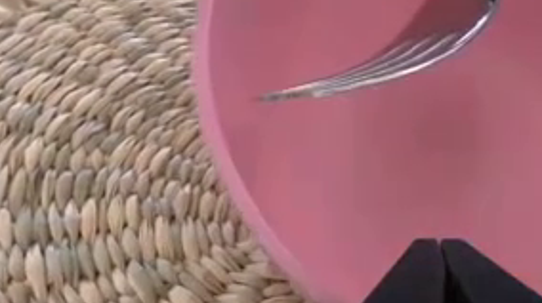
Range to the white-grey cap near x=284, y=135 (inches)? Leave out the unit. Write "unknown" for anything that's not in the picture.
unknown

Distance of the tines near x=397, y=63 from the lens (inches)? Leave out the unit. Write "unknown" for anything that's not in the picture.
7.5

